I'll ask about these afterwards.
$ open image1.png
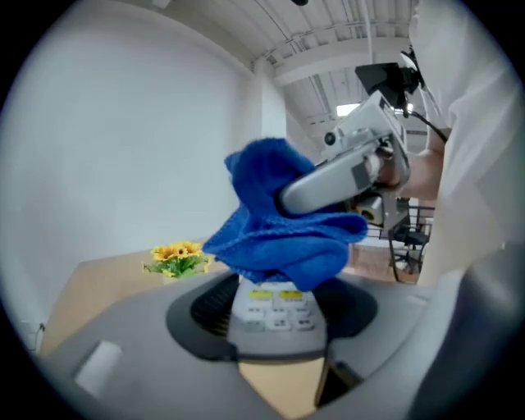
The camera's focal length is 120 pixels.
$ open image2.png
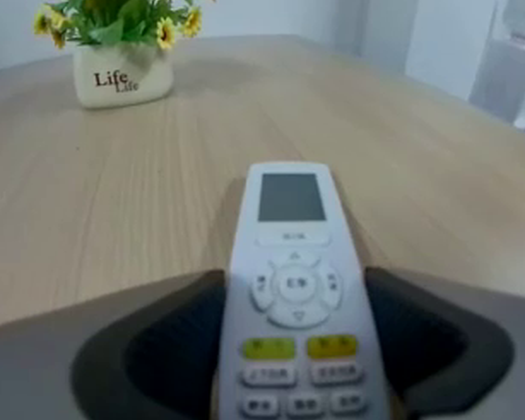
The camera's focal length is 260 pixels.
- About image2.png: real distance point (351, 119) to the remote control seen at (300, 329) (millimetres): 229
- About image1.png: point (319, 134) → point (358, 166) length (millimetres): 3128
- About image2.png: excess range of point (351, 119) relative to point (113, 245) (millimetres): 114
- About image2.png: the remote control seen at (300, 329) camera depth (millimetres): 86
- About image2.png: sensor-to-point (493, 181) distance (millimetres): 169
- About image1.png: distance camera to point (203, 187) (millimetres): 925
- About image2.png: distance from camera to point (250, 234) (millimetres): 113
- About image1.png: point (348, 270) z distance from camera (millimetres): 433
